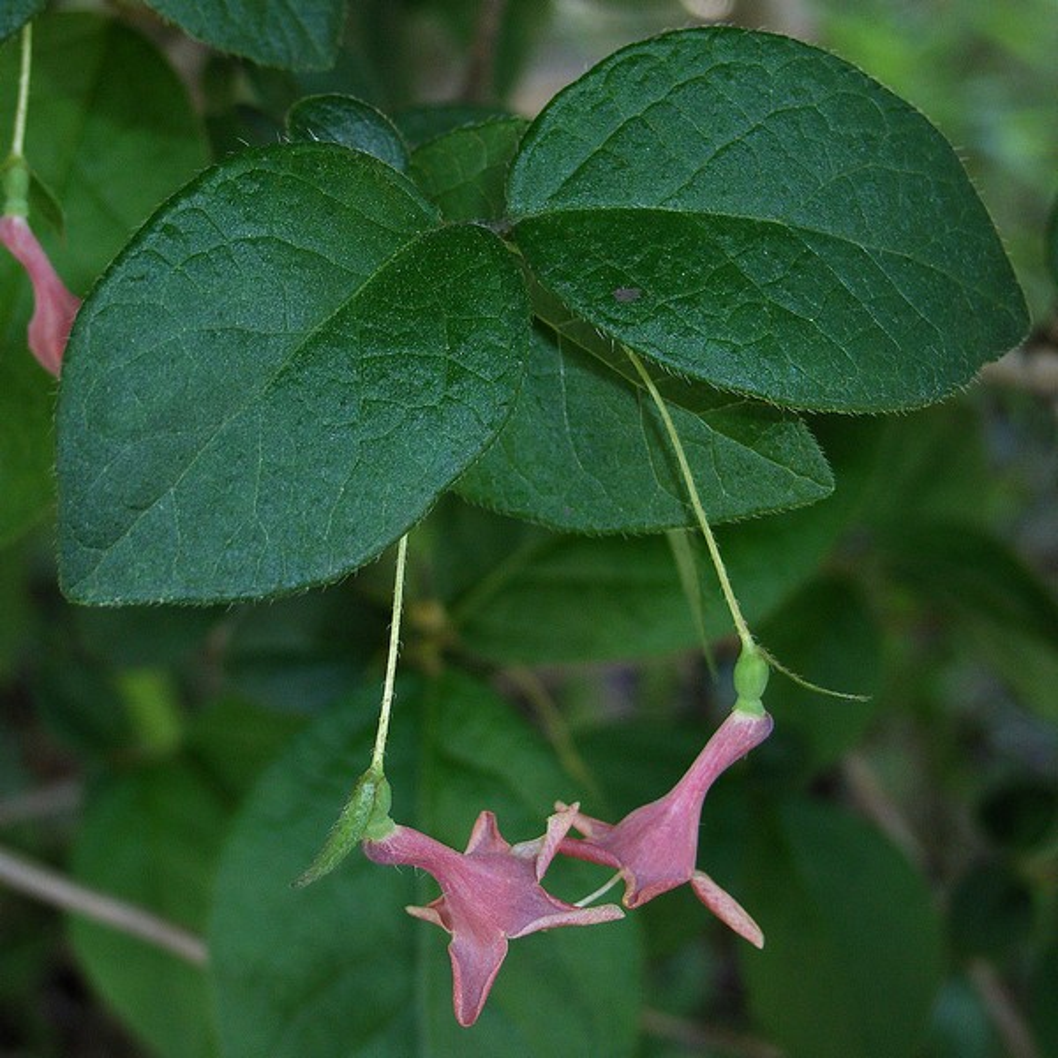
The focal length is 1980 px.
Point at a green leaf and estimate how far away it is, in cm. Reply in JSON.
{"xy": [766, 223], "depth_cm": 15.1}
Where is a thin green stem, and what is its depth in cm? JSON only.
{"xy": [695, 503], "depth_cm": 15.1}
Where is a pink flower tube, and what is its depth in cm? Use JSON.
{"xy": [485, 898], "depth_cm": 14.5}
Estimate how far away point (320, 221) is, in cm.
14.5
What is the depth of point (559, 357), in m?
0.159
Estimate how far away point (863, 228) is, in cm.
15.2
